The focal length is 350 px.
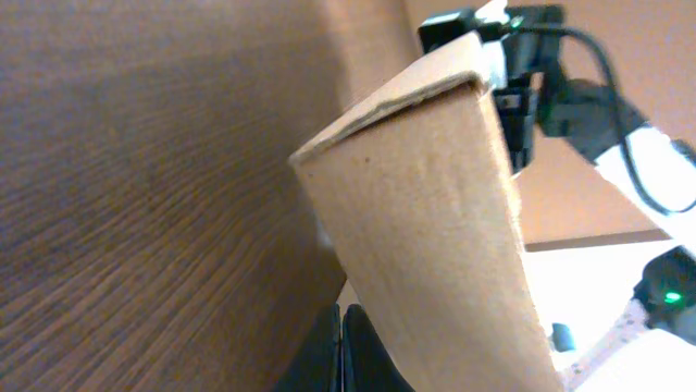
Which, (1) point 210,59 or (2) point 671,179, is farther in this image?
(2) point 671,179

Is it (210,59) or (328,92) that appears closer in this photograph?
(210,59)

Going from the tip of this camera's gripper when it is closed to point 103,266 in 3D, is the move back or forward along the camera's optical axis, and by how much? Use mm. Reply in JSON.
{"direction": "forward", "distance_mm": 20}

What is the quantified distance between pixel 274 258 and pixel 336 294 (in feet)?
0.24

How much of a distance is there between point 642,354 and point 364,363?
1.749 feet

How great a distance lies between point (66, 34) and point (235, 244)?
10.3cm

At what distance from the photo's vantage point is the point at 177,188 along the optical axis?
14.7 cm

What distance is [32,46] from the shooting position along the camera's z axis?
0.11m

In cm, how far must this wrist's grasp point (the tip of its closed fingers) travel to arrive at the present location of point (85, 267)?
8.5

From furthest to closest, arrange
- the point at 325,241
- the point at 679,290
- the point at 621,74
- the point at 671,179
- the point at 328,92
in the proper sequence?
the point at 621,74, the point at 679,290, the point at 671,179, the point at 328,92, the point at 325,241

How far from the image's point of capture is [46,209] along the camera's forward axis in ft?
0.34

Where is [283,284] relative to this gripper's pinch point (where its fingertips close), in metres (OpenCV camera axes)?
(-0.036, 0.015, 0.103)

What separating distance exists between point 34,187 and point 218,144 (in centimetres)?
7.9

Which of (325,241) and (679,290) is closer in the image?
(325,241)

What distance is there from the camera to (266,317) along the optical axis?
0.596 ft

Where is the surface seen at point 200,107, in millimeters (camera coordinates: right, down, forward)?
(-71, -43, 166)

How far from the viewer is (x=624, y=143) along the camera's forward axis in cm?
31.7

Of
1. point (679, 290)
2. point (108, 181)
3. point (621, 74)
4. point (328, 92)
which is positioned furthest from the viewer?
point (621, 74)

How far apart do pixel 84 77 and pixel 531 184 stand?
87.9 centimetres

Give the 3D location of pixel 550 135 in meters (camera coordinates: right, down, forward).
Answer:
(0.194, -0.059, 0.339)

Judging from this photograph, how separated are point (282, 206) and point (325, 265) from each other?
5.8 centimetres

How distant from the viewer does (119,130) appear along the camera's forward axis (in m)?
0.13

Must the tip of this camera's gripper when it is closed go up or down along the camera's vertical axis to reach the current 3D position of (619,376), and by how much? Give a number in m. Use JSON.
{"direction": "down", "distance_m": 0.196}

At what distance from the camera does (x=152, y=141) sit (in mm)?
140

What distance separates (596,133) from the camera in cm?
32.3

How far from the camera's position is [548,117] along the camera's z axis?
1.089ft

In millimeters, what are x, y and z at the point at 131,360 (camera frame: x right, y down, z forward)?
(-74, 55, 118)
